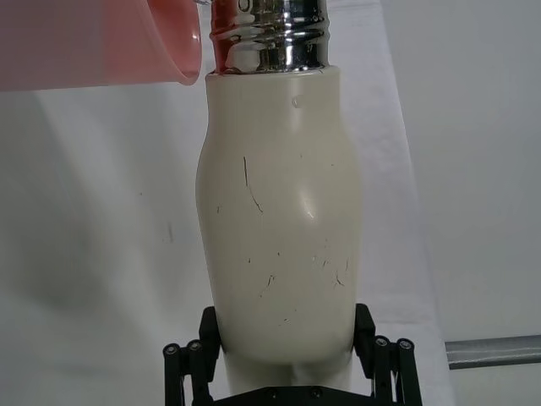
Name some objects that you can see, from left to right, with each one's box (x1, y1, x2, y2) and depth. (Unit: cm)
1. white cloth: [0, 0, 454, 406]; 19.5 cm
2. pink plastic cup: [0, 0, 201, 91]; 9.8 cm
3. grey metal rod: [445, 335, 541, 370]; 66.2 cm

